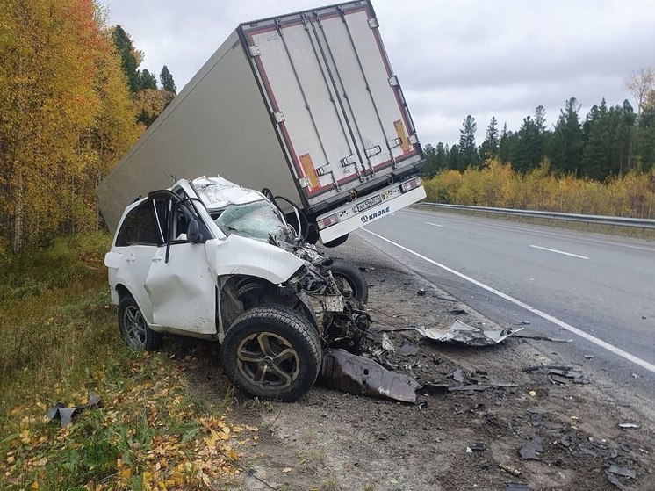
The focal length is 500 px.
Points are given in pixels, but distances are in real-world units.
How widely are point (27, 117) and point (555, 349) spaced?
1308cm

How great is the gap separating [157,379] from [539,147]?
68354 mm

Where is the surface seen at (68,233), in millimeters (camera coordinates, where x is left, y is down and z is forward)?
(10910, -519, 21281)

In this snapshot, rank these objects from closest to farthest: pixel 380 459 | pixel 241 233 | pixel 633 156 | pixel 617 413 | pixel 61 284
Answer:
pixel 380 459, pixel 617 413, pixel 241 233, pixel 61 284, pixel 633 156

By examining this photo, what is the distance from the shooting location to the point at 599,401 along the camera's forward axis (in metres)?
4.11

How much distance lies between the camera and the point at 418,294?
26.9 ft

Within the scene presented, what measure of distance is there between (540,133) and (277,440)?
2798 inches

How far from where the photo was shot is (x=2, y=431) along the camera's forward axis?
162 inches

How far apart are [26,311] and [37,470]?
880 cm

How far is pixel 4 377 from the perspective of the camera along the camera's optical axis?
6.06 meters

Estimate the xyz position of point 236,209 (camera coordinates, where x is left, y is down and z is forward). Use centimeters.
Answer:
(91, -36, 505)

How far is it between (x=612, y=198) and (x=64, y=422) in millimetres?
29012

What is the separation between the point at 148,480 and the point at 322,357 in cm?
181

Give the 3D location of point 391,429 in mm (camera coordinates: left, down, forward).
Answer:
(-464, 1344, 3678)

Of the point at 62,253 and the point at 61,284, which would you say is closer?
the point at 61,284

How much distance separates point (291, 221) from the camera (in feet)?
26.1

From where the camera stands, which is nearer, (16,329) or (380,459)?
(380,459)

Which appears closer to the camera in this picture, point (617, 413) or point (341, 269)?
point (617, 413)

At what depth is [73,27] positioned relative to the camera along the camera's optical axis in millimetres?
15836

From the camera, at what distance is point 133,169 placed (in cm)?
1088

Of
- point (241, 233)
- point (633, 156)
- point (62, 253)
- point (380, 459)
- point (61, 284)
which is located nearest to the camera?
point (380, 459)

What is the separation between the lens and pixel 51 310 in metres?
10.0

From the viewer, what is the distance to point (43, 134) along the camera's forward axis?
13.1 meters
